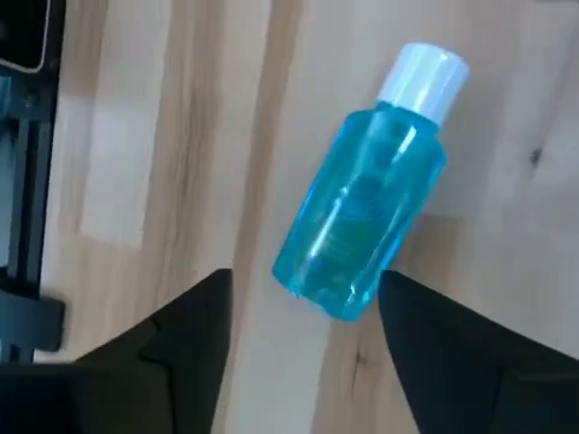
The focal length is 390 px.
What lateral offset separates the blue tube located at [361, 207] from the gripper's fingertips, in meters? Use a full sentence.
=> The arm's lateral step to align the jaws with the blue tube located at [361, 207] is 0.02 meters to the right.
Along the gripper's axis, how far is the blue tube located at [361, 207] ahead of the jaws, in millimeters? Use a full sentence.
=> In the gripper's forward direction, the gap from the tips to the blue tube located at [361, 207] measures 20 millimeters.
